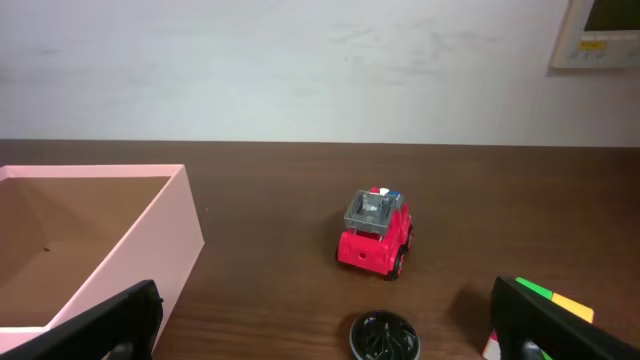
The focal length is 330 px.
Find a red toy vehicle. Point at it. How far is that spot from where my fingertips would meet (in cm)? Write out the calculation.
Where the fingertips would meet: at (316, 297), depth ≈ 9.5 cm
Red toy vehicle: at (376, 239), depth ≈ 29.7 cm
Forward = object depth - fingertip depth = 29.7 - 9.5 = 20.2 cm
Right of the fingertips ≈ 5.5 cm
Down from the fingertips ≈ 2.1 cm
Distance = √(forward² + right² + down²) = √(20.2² + 5.5² + 2.1²) = 21.0 cm
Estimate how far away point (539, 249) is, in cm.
35.3
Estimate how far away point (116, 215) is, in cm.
35.0
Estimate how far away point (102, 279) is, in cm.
19.8
